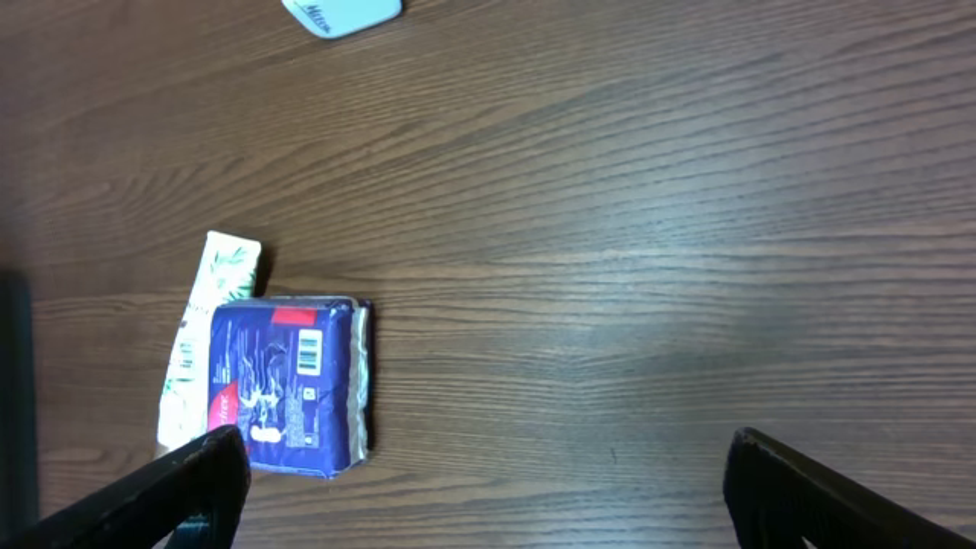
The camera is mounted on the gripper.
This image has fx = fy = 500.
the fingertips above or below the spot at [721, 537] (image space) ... above
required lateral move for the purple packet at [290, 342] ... left
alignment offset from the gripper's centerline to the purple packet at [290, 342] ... left: 0.147 m; down: 0.131 m
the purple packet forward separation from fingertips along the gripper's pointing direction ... 0.244 m
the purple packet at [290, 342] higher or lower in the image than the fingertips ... higher
